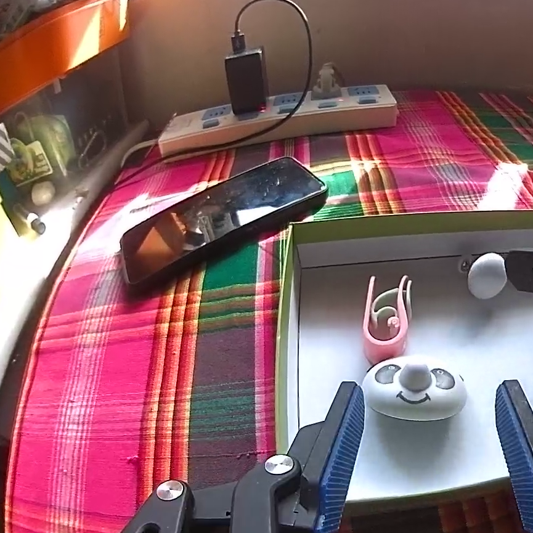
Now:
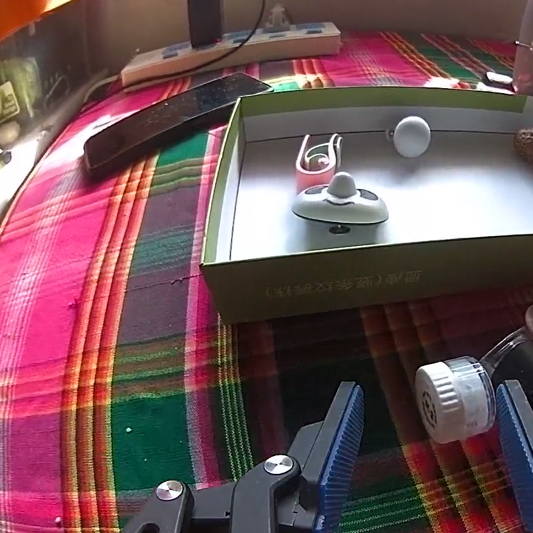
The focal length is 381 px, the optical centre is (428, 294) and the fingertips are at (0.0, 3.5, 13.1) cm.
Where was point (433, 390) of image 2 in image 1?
out of view
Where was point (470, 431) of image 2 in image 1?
out of view
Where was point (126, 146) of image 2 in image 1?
[166, 260]
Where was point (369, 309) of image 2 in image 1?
[446, 506]
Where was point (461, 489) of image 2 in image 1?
out of view
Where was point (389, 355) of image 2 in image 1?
out of view
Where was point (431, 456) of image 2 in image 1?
out of view
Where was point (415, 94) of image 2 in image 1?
[488, 217]
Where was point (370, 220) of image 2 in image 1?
[446, 414]
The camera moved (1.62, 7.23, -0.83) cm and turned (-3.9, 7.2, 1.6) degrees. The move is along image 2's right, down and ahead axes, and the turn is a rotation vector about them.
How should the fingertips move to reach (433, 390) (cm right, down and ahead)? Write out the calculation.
Same point in image 1: out of view, so can't triangulate
Depth: about 11.4 cm
Right of the camera = (x - centre x) * depth / focal length = (433 - 428) * 11.4 / 381 = 0.1 cm
Down from the camera = (y - centre y) * depth / focal length = (390 - 294) * 11.4 / 381 = 2.9 cm
Offset = (right, down, depth) - fingertips = (0.1, 2.9, 11.4) - (0.0, 3.5, 13.1) = (0.1, -0.6, -1.7) cm
Between the fingers? yes
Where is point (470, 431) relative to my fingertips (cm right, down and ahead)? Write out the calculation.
Same point in image 1: out of view, so can't triangulate
Depth: about 11.4 cm
Right of the camera: about 1.3 cm
Down from the camera: about 4.3 cm
Offset = (right, down, depth) - fingertips = (1.3, 4.3, 11.4) - (0.0, 3.5, 13.1) = (1.3, 0.8, -1.7) cm
Between the fingers? yes
